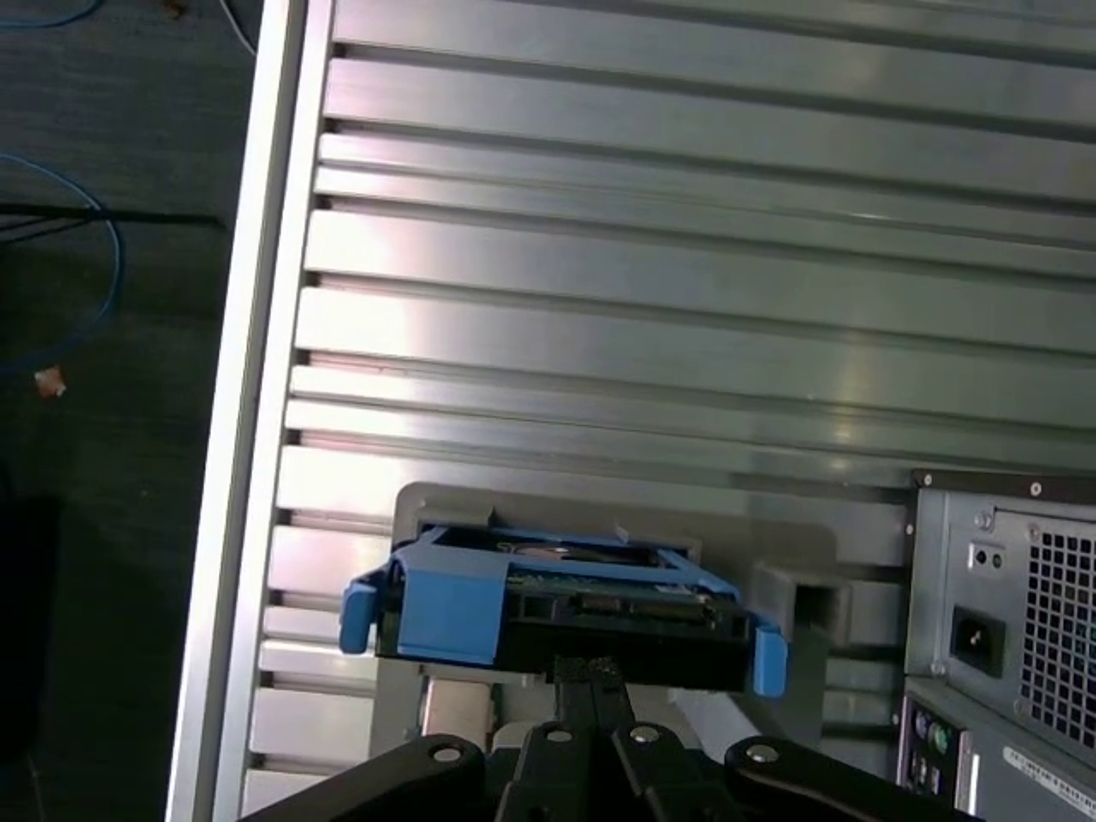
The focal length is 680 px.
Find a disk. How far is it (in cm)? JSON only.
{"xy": [567, 608], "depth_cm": 18.1}
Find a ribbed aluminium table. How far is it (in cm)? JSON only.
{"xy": [685, 257], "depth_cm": 34.3}
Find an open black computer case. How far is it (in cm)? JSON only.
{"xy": [1011, 632], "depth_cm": 28.0}
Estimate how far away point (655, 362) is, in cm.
34.0
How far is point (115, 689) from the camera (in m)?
1.128
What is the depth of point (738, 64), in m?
0.346
